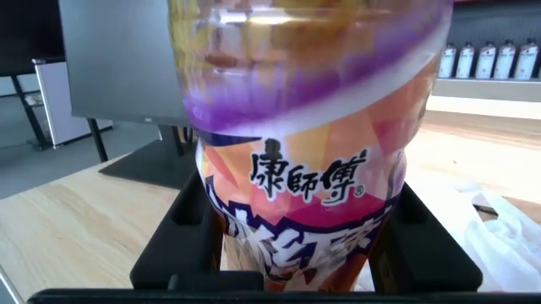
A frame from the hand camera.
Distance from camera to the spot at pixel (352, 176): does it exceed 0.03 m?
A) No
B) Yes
B
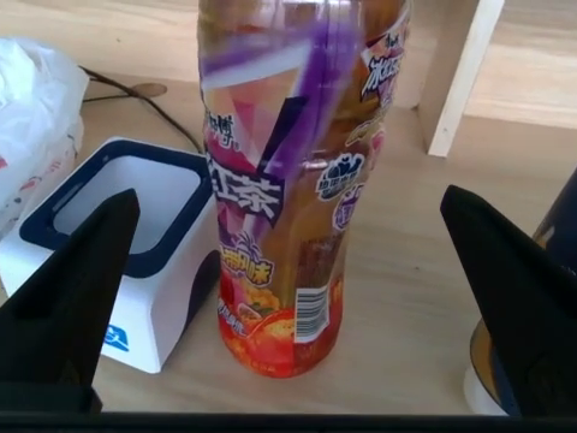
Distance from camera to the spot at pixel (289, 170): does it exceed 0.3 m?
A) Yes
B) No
B
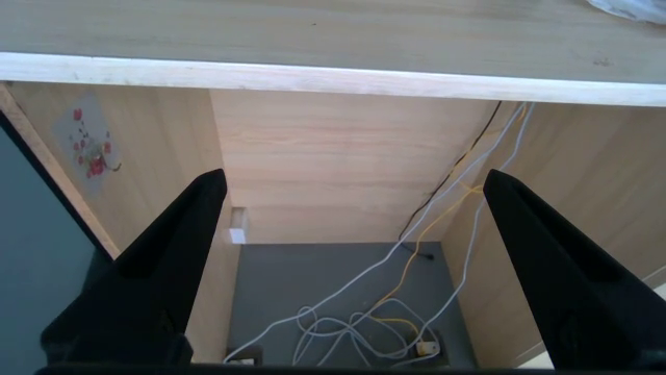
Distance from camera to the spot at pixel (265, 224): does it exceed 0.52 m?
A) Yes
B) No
A
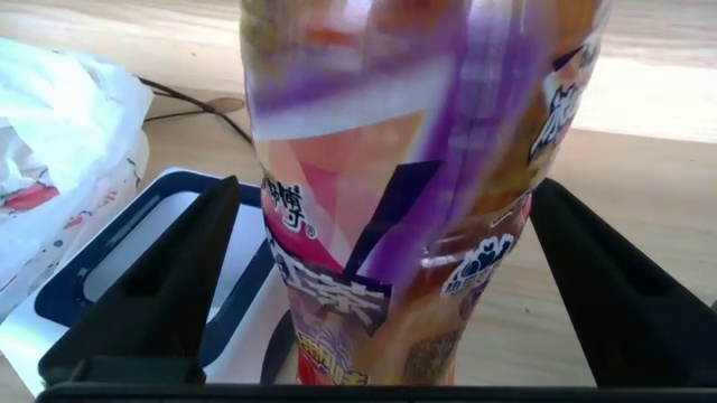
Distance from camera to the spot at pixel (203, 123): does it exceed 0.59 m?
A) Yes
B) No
B
